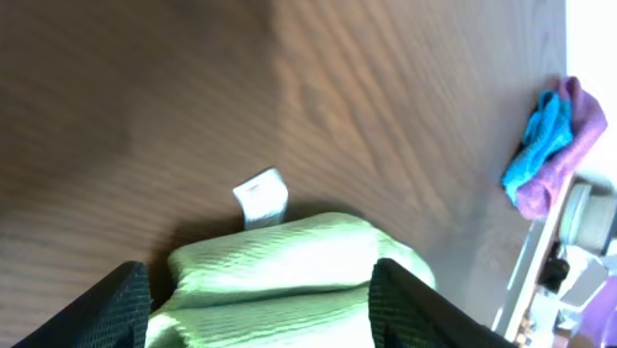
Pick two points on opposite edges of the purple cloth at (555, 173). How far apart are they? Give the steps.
Real size: about 20.4 cm
Endpoints: (538, 219), (587, 93)
Apparent size = sqrt((587 - 538)^2 + (219 - 93)^2) = 135 px
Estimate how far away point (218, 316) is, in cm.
13.9
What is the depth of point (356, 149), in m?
0.228
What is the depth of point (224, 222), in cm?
16.7
